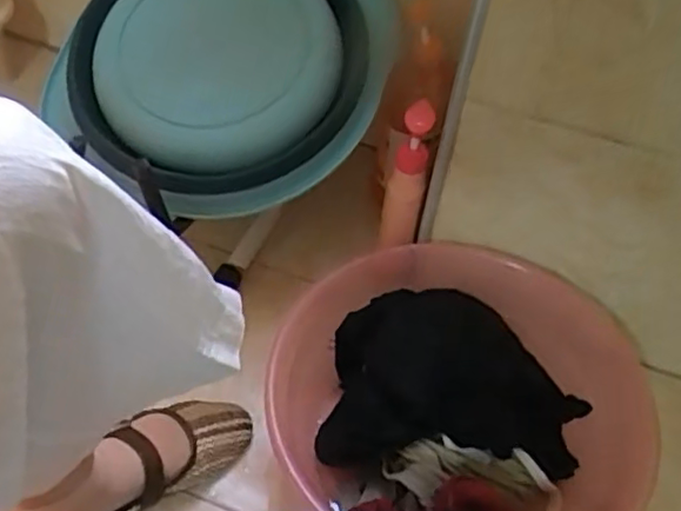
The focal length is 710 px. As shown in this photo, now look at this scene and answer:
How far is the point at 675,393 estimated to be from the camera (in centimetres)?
81.6

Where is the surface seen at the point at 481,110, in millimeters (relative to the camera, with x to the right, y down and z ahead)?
(137, -141, 689)

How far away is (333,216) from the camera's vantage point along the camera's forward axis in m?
0.997

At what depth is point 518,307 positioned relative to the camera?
760 millimetres

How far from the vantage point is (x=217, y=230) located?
32.55 inches

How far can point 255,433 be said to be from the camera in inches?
28.88

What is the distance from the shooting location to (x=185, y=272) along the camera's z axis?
42.6 cm

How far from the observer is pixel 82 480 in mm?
567

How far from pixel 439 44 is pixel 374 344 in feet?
1.170

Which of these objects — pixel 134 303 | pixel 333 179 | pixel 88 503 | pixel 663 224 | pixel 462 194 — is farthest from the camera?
pixel 333 179

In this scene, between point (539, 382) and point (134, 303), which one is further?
point (539, 382)

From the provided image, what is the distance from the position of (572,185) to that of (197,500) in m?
0.480

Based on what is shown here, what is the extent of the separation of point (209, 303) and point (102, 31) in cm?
44.5

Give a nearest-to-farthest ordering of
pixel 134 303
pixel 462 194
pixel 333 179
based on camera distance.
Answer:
1. pixel 134 303
2. pixel 462 194
3. pixel 333 179

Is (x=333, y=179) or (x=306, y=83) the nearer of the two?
(x=306, y=83)

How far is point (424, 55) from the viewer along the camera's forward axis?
831 mm

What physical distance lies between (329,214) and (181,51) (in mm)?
323

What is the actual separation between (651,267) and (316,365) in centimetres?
36.2

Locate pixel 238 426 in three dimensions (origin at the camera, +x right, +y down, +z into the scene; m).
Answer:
(-0.105, 0.175, 0.720)

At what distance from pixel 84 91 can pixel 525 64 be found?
46.1 centimetres

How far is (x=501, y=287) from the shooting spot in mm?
760

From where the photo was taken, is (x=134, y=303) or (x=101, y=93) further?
(x=101, y=93)

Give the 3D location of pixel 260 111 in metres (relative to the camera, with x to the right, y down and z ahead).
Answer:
(-0.086, -0.154, 0.756)
